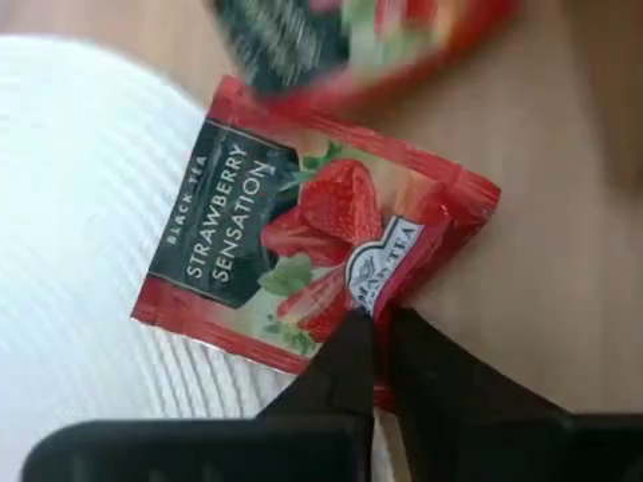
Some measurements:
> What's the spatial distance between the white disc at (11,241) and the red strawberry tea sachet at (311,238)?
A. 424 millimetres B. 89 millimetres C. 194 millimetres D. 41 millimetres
B. 89 millimetres
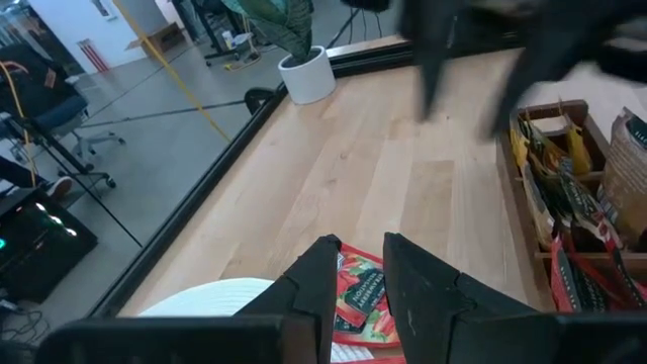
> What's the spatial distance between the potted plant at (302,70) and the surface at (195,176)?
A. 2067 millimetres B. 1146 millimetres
A. 2067 millimetres
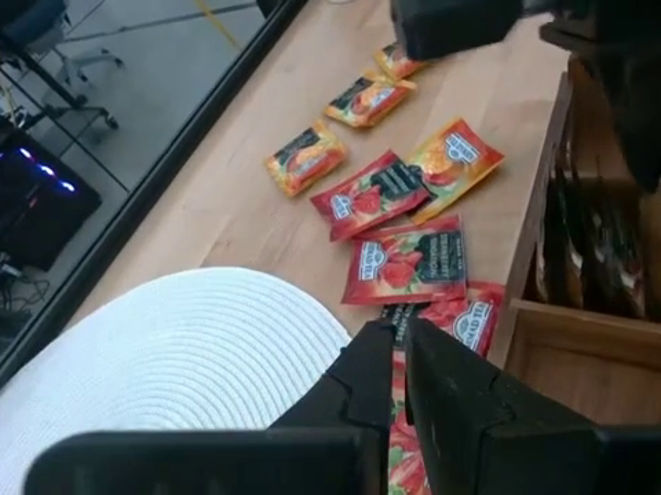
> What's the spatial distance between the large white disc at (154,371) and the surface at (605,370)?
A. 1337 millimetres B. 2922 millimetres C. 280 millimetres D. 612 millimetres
C. 280 millimetres
